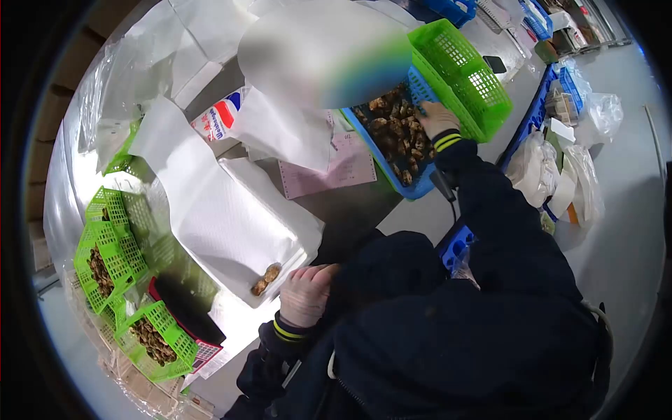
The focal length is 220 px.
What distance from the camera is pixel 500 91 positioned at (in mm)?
466

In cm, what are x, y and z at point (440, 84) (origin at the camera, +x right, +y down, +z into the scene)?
(21.7, -30.5, 42.9)

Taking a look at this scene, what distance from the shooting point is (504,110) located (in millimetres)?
469

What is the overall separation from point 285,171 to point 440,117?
1.226ft

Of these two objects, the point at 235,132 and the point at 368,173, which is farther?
the point at 368,173

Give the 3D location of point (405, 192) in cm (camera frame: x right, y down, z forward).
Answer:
(11.8, -4.0, 46.9)

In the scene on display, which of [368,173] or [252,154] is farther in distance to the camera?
[368,173]

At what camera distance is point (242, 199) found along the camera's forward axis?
419mm

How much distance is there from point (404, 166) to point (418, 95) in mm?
197

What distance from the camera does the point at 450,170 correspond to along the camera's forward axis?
39.6 cm

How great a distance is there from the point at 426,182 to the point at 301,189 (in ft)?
1.011

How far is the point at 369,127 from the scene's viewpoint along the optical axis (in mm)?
490

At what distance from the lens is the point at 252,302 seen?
43.8cm

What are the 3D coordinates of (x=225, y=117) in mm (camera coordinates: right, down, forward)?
(-312, -229, 428)

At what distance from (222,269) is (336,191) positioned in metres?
0.358

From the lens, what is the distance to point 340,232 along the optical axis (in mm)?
588

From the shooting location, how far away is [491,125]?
19.16 inches

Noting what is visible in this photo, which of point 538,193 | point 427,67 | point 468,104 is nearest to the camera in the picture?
point 427,67

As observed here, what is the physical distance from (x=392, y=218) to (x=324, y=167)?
2.142ft

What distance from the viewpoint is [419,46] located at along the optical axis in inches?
18.12

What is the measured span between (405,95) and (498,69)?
1.745 feet

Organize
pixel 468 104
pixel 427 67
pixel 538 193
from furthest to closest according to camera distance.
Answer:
pixel 538 193 → pixel 468 104 → pixel 427 67
